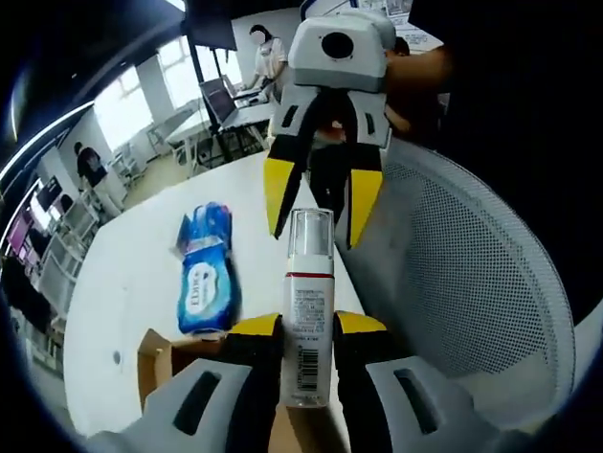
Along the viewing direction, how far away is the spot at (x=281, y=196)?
12.1 cm
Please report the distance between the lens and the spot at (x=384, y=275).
28.4 cm
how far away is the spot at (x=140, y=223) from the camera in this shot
60.7 cm
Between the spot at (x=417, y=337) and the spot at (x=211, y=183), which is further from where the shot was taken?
the spot at (x=211, y=183)
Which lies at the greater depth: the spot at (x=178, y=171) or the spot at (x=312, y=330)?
the spot at (x=178, y=171)
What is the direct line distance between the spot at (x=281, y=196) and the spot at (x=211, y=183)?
63.5 cm
